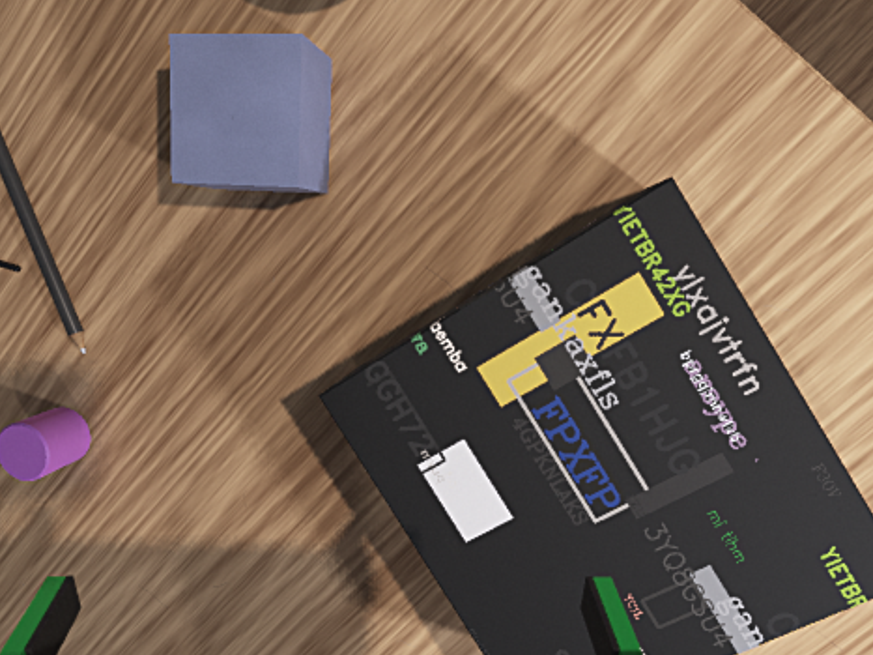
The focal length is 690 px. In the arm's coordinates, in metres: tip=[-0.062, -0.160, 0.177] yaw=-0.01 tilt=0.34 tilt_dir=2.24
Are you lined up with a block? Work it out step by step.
Block: at (249, 113)
Spot straight below the gripper: (416, 446)
Gap right in the image ≈ -0.066 m
Gap up in the image ≈ 0.115 m
Image right, in the arm's axes = (cos(yaw), sin(yaw)) = (cos(-0.01), sin(-0.01)) = (1.000, -0.010)
Image up, in the arm's axes = (-sin(yaw), cos(yaw)) = (0.010, 1.000)
Move = gap right × image right + gap up × image up = -0.066 × (1.000, -0.010) + 0.115 × (0.010, 1.000) = (-0.065, 0.116) m
Target = tip + move = (-0.062, -0.160) + (-0.065, 0.116) = (-0.127, -0.044) m
Length of the move = √((-0.065)² + 0.116²) = 0.133 m
Lined up (within 0.02 m)? 0.133 ≥ 0.02, so no
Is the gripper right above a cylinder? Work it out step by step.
Cylinder: at (42, 444)
Spot straight below the gripper: (416, 446)
Gap right in the image ≈ -0.169 m
Gap up in the image ≈ -0.019 m
Image right, in the arm's axes = (cos(yaw), sin(yaw)) = (cos(-0.01), sin(-0.01)) = (1.000, -0.010)
Image up, in the arm's axes = (-sin(yaw), cos(yaw)) = (0.010, 1.000)
Move = gap right × image right + gap up × image up = -0.169 × (1.000, -0.010) + (-0.019) × (0.010, 1.000) = (-0.169, -0.017) m
Target = tip + move = (-0.062, -0.160) + (-0.169, -0.017) = (-0.231, -0.177) m
Length of the move = √((-0.169)² + (-0.017)²) = 0.170 m
Lined up (within 0.02 m)? 0.170 ≥ 0.02, so no
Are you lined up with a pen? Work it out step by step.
Pen: at (15, 189)
Spot straight below the gripper: (416, 446)
Gap right in the image ≈ -0.190 m
Gap up in the image ≈ 0.090 m
Image right, in the arm's axes = (cos(yaw), sin(yaw)) = (cos(-0.01), sin(-0.01)) = (1.000, -0.010)
Image up, in the arm's axes = (-sin(yaw), cos(yaw)) = (0.010, 1.000)
Move = gap right × image right + gap up × image up = -0.190 × (1.000, -0.010) + 0.090 × (0.010, 1.000) = (-0.189, 0.092) m
Target = tip + move = (-0.062, -0.160) + (-0.189, 0.092) = (-0.251, -0.068) m
Length of the move = √((-0.189)² + 0.092²) = 0.210 m
Lined up (within 0.02 m)? 0.210 ≥ 0.02, so no
